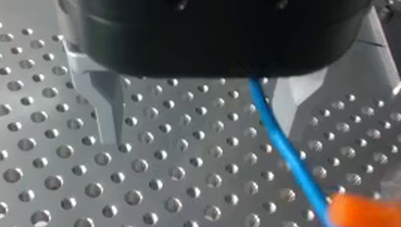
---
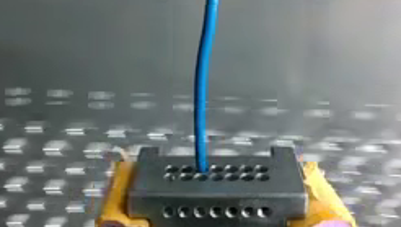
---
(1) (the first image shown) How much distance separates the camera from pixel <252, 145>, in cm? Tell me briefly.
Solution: Maybe 26.4 cm.
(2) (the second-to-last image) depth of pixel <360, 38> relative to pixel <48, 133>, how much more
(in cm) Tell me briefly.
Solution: My estimate is 12.7 cm.
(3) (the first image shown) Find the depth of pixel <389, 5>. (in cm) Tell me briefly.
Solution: The depth is 41.4 cm.
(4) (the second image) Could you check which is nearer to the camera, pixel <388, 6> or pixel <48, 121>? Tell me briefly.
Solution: Pixel <388, 6> is in front.
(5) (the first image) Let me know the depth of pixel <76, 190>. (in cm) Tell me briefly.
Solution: The camera is 21.9 cm from pixel <76, 190>.
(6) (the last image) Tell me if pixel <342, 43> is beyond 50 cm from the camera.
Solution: no
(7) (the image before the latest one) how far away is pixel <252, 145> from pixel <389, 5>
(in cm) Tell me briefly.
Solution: Roughly 23.3 cm in a straight line.
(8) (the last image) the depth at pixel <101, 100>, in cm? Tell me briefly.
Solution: Maybe 22.9 cm.
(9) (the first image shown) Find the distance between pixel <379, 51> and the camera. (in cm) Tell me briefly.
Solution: Roughly 36.0 cm.
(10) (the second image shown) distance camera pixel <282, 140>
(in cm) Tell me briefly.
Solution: Around 22.3 cm.
